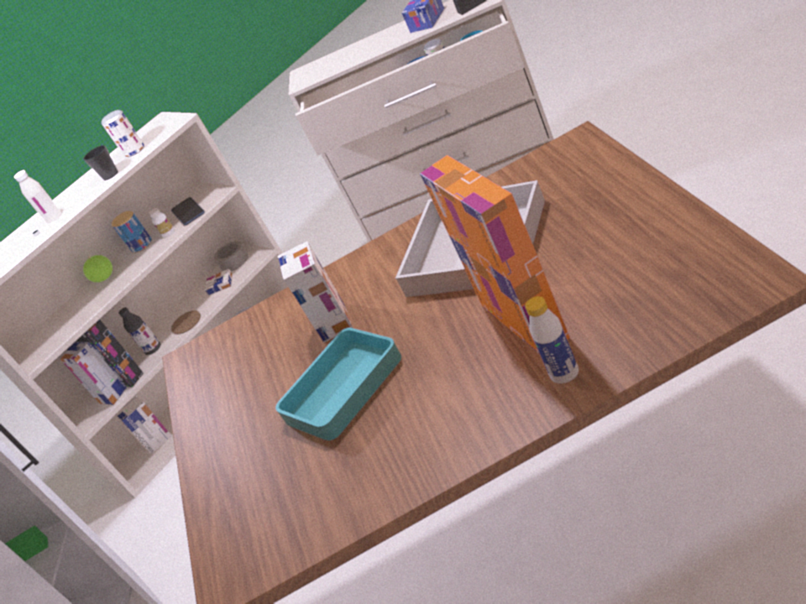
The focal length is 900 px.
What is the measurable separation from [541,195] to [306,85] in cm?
103.8

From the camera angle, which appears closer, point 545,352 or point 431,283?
point 545,352

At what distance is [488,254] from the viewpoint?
1.374 meters

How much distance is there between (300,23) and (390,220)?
2.581m

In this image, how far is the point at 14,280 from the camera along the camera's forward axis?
2.545 meters

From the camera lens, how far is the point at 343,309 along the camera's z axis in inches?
68.08

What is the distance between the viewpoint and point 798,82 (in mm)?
2940

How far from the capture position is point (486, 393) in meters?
1.443

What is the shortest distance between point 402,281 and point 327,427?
34.6 centimetres

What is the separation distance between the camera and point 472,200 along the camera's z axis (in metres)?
1.318

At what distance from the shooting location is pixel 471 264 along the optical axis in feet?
4.919

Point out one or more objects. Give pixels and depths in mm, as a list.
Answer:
- box (314, 291): 1656 mm

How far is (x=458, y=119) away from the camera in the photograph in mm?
2622

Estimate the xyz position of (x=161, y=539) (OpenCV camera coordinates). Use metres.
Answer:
(-0.679, 0.670, 2.531)

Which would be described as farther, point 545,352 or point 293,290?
point 293,290

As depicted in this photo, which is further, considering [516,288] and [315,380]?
[315,380]

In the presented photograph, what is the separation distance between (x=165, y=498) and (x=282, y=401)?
4.100ft

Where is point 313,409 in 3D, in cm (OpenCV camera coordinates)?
(-15.7, 19.0, 158.0)
